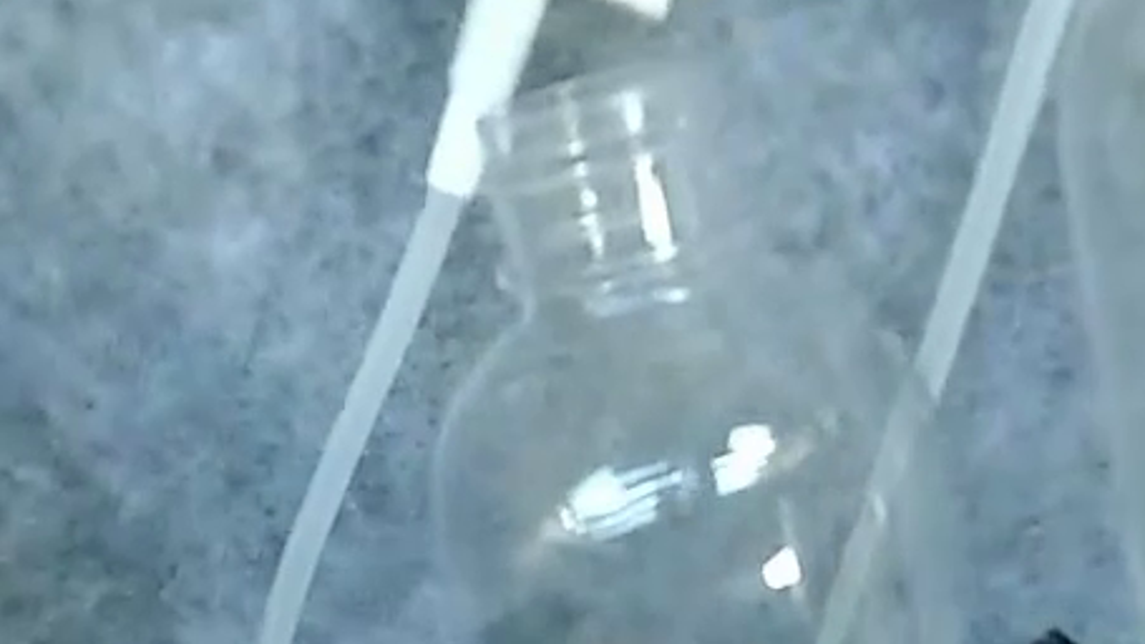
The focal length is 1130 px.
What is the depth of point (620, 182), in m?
0.101
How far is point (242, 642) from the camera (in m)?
0.126
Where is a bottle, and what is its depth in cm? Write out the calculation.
Location: (700, 378)
Edge pixels: (484, 637), (945, 522)
Span in the image = √((945 − 484)² + (637 − 522)²) = 475 px
True span ≈ 4.7 cm
Distance = focal length × true span / span in the image = 1130 × 4.7 / 475 = 11.2 cm
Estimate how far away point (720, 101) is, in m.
0.098
